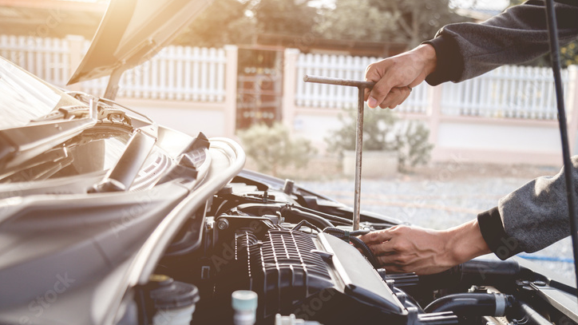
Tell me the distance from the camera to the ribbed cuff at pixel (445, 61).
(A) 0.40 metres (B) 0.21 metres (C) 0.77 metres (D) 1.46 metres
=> D
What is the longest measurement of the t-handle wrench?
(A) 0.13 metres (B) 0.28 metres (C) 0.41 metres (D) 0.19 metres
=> B
